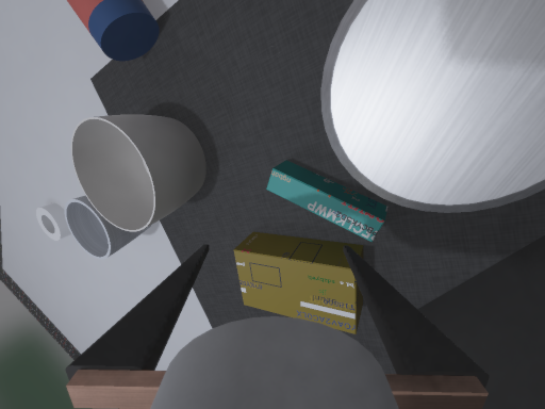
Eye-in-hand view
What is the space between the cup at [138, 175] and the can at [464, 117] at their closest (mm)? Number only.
147
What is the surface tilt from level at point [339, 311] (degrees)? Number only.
0
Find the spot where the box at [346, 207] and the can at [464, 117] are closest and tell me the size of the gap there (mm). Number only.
48
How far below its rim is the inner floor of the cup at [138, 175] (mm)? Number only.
64
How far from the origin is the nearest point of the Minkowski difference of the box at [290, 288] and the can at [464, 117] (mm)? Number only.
88
